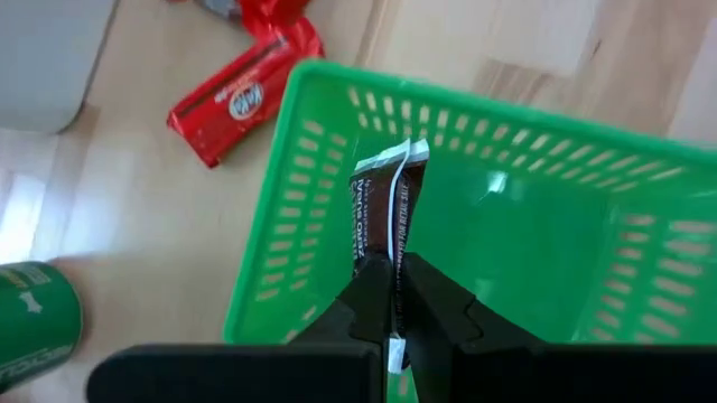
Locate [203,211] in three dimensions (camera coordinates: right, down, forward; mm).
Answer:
(-86, 3, 197)

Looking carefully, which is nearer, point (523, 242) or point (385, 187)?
point (385, 187)

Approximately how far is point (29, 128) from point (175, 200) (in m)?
0.09

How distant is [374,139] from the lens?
17.3 centimetres

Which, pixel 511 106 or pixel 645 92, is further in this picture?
pixel 645 92

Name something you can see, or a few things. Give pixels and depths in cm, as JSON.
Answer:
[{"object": "dark wrapped mini bar", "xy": [381, 213], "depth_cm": 10.9}]

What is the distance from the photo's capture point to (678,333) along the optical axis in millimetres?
116

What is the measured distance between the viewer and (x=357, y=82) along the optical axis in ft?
0.39

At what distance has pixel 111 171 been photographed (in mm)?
207

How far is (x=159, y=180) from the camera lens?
0.20 meters

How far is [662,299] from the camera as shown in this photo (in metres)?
0.12

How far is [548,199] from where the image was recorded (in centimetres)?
16.4

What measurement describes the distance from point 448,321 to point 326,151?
0.11 metres

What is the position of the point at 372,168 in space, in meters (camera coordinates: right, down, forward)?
(0.003, -0.012, 0.117)

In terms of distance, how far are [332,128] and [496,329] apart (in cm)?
11.4

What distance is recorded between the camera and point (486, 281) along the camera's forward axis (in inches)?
6.67

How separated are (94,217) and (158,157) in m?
0.06

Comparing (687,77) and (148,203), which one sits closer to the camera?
(687,77)
